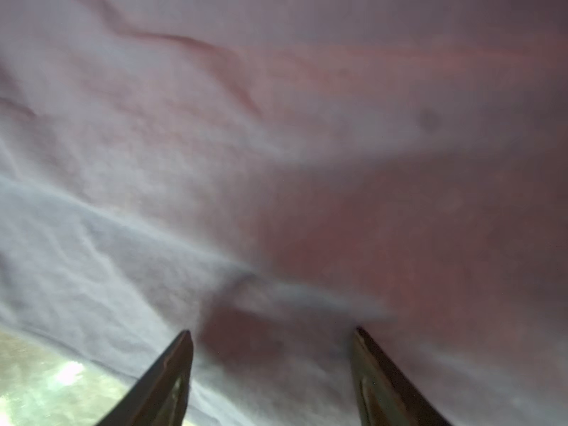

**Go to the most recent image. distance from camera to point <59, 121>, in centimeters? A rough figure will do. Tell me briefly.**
9 cm.

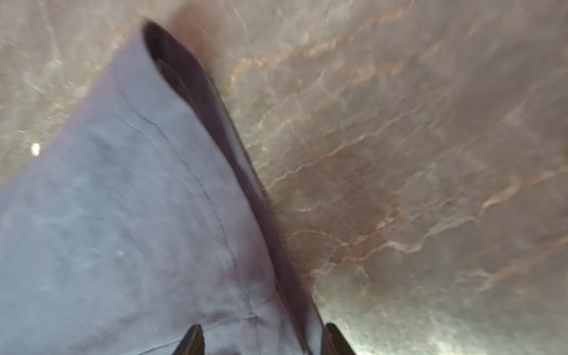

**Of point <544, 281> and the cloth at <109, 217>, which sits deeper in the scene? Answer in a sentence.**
It would be the cloth at <109, 217>.

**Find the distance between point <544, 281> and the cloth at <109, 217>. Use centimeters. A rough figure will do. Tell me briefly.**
Approximately 18 cm.

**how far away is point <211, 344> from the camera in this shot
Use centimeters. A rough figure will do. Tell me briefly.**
Around 13 cm.

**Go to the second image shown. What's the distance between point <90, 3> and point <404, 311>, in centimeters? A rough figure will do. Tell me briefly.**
roughly 21 cm

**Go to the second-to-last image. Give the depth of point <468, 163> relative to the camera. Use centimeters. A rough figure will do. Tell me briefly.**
Close to 8 cm.

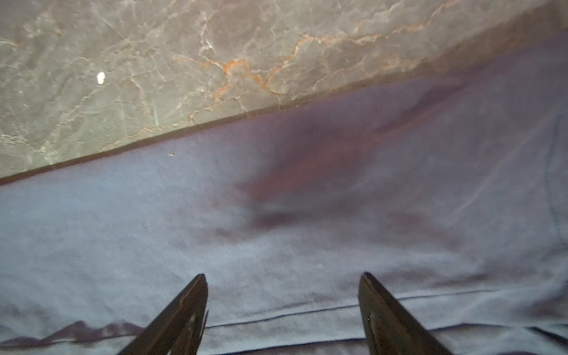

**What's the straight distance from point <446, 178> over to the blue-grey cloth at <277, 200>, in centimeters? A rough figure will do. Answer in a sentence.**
That's roughly 10 cm.

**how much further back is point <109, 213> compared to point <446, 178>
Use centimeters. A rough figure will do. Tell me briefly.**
Roughly 2 cm farther from the camera.

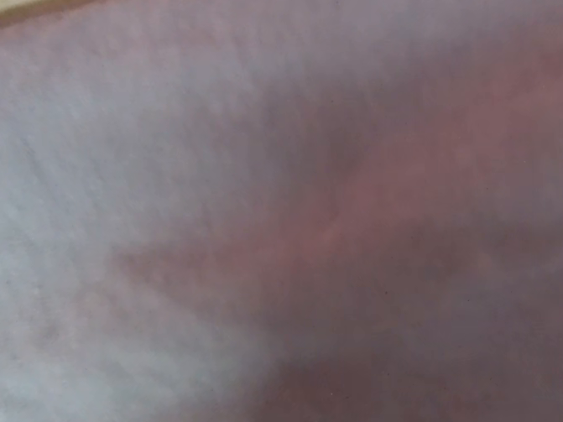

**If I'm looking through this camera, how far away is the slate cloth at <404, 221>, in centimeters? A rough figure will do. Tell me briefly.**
Somewhere near 9 cm.

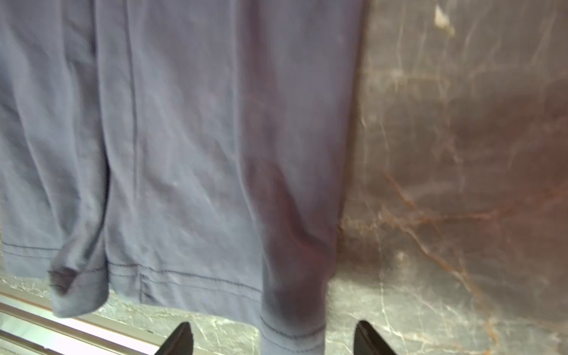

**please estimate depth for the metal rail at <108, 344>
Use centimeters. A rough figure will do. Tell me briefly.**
Approximately 19 cm.

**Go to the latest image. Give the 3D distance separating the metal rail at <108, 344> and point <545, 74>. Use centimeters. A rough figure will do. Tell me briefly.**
Roughly 30 cm.

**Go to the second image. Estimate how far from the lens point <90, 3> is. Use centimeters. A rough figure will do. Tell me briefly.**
Approximately 15 cm.

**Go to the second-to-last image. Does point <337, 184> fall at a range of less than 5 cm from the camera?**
No.

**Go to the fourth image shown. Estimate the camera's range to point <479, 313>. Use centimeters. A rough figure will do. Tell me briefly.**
Estimated at 9 cm.

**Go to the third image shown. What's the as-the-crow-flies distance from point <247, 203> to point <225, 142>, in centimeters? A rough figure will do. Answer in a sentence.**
It comes to 4 cm.

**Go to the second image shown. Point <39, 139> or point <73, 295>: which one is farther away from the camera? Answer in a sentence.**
The more distant is point <39, 139>.

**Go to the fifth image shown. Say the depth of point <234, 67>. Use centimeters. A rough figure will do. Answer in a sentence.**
I'd estimate 12 cm.

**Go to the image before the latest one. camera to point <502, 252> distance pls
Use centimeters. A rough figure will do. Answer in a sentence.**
It's about 9 cm away.

